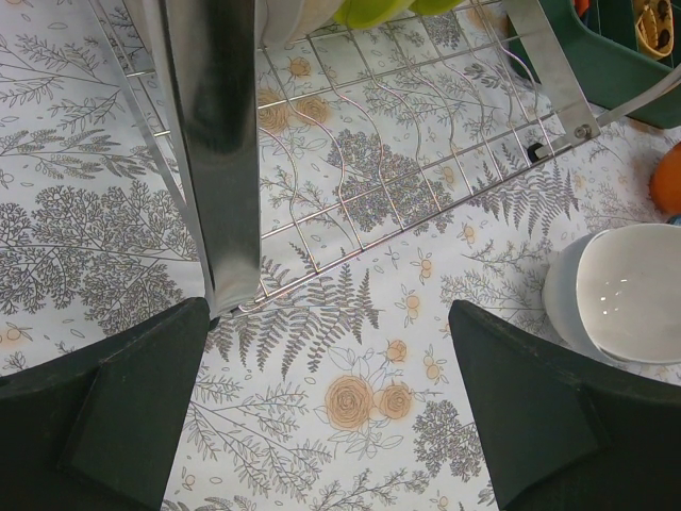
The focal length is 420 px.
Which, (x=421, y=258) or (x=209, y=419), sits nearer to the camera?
(x=209, y=419)

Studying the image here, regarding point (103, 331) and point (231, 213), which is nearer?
point (231, 213)

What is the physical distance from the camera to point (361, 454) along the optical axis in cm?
31.4

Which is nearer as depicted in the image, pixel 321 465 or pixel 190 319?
pixel 190 319

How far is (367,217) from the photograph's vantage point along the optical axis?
35.3 cm

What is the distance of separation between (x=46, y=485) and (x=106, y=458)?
0.016 m

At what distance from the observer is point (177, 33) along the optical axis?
3.05 inches

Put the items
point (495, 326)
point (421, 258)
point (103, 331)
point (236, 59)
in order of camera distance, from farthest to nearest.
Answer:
point (421, 258)
point (103, 331)
point (495, 326)
point (236, 59)

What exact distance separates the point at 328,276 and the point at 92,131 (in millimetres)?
195

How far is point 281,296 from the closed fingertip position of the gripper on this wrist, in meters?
0.167

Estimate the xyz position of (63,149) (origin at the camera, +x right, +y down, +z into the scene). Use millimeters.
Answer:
(-178, -73, 273)

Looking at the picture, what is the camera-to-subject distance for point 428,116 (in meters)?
0.398

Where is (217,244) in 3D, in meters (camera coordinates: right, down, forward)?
(-0.036, -0.005, 0.131)

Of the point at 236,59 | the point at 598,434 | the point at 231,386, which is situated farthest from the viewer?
the point at 231,386

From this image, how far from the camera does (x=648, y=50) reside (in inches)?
17.76

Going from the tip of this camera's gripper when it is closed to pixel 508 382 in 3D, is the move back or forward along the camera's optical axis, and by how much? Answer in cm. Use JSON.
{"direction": "back", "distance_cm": 4.7}

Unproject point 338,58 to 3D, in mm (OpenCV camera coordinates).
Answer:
(6, -180, 371)

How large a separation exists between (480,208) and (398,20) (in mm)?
200

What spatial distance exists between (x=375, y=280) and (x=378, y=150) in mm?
116

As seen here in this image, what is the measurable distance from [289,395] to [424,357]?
119 mm

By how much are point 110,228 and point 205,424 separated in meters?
0.145

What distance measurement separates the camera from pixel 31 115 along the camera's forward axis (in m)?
0.270

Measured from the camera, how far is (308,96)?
13.83 inches

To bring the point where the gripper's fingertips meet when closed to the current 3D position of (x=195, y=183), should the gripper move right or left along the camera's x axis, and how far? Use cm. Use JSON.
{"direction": "left", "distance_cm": 3.4}

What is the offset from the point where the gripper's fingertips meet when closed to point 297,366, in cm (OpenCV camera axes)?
(-2.4, 6.1, 15.8)

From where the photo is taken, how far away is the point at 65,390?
7.3 centimetres

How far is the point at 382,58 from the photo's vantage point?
39.0 centimetres
